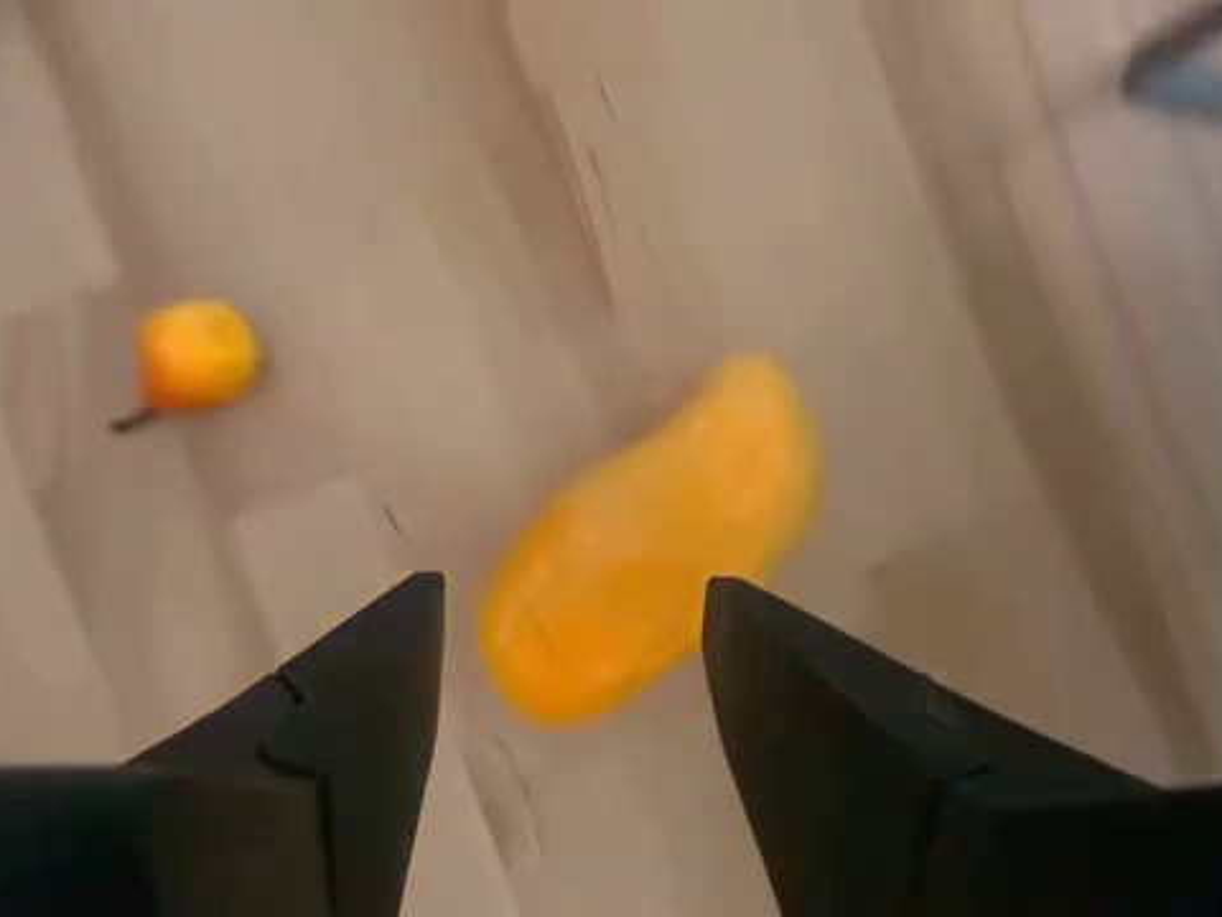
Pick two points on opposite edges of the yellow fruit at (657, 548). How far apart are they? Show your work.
Real span ~ 11.2 cm
Edges: (492, 678), (811, 428)
Apparent span = sqrt((811 - 492)**2 + (678 - 428)**2) = 405 px
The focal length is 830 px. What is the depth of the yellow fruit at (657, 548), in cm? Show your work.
Depth = focal length * real span / apparent span = 830 * 11.2 / 405 = 23.0 cm
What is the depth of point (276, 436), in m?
0.252
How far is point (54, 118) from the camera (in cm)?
25.0
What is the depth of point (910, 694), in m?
0.072
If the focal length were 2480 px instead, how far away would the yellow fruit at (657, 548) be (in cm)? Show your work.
Depth = focal length * real span / apparent span = 2480 * 11.2 / 405 = 68.6 cm
